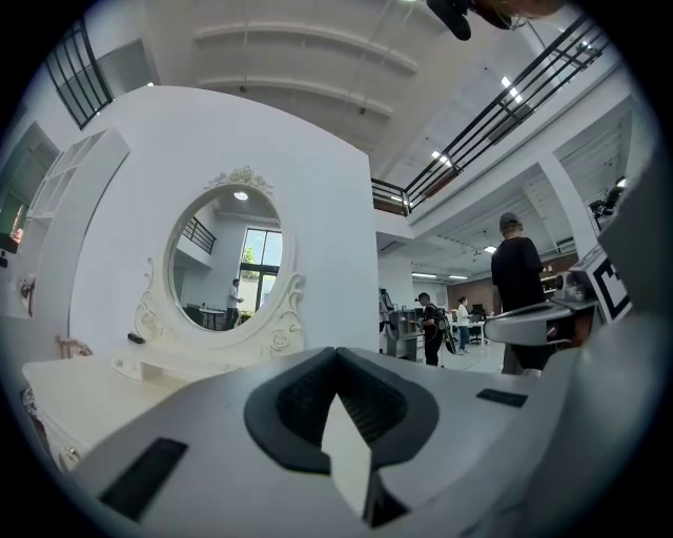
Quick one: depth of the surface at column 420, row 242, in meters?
3.043 meters

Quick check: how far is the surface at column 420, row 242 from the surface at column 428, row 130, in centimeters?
313.5 centimeters

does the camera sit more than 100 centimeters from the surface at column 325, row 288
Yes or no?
no

